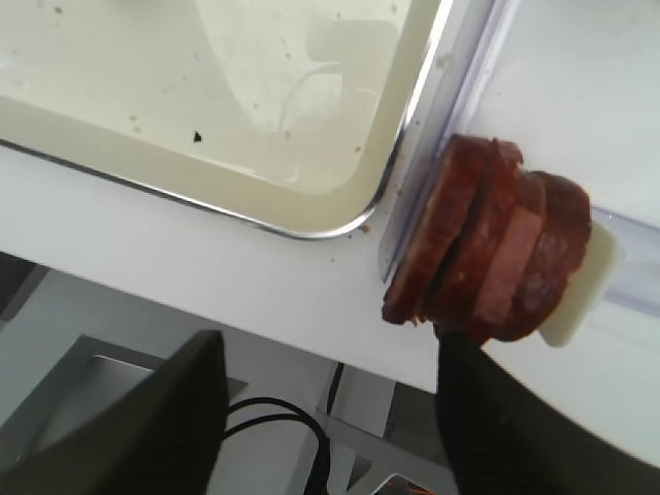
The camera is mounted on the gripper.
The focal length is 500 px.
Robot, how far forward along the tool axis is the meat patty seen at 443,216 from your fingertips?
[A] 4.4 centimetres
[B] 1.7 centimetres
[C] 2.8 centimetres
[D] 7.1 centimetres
C
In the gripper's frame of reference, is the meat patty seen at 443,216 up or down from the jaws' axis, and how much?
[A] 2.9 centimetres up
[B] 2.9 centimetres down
A
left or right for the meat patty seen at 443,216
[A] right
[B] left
A
